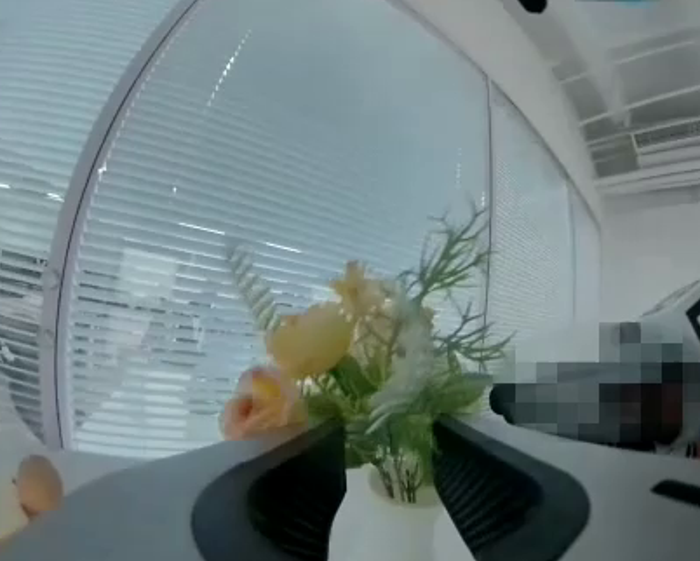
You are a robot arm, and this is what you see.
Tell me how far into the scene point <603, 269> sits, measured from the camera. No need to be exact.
Roughly 2.09m.
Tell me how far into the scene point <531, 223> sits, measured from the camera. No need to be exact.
Roughly 1.10m.
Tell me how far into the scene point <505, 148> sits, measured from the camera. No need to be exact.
Roughly 1.02m.
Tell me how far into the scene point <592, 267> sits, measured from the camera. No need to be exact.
Roughly 1.76m.
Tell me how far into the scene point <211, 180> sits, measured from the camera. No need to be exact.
Roughly 0.49m.
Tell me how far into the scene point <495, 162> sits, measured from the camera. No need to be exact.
Roughly 0.96m.
